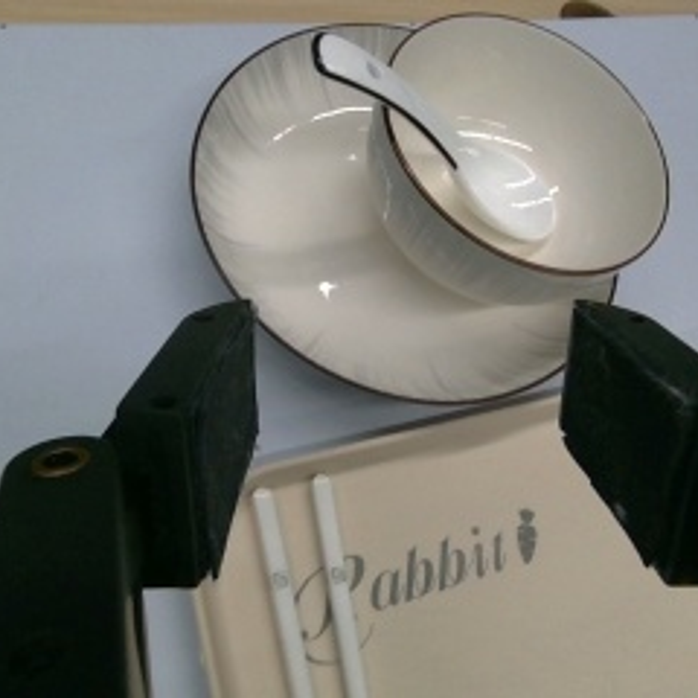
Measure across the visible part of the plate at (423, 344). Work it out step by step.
Real size: about 16.8 cm
Edge pixels: (255, 53), (465, 402)
Apparent size = sqrt((465 - 255)^2 + (402 - 53)^2) = 407 px
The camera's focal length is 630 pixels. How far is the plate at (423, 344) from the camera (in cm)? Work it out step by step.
Distance = focal length * real size / apparent size = 630 * 16.8 / 407 = 26.0 cm
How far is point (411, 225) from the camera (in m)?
0.22
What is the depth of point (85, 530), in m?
0.06
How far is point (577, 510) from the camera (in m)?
0.25
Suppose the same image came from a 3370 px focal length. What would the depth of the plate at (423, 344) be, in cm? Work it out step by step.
Distance = focal length * real size / apparent size = 3370 * 16.8 / 407 = 139.1 cm
